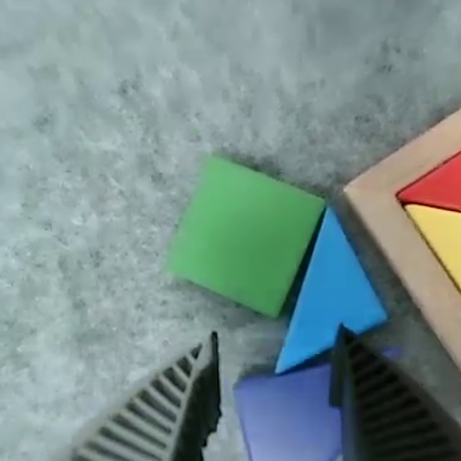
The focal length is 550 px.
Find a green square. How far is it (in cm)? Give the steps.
Pixel: (249, 223)
Edge pixels: (219, 293), (268, 177)
Size in the image = sqrt((268 - 219)**2 + (293 - 177)**2) = 126 px
Real size ~ 3.5 cm
Depth = focal length * real size / size in the image = 550 * 3.5 / 126 = 15.3 cm
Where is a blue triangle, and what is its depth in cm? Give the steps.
Pixel: (337, 294)
Edge pixels: (301, 290), (386, 318)
Size in the image = sqrt((386 - 301)**2 + (318 - 290)**2) = 89 px
Real size ~ 2.4 cm
Depth = focal length * real size / size in the image = 550 * 2.4 / 89 = 14.8 cm
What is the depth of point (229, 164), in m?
0.153
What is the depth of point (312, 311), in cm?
15.1
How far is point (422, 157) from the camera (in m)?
0.149
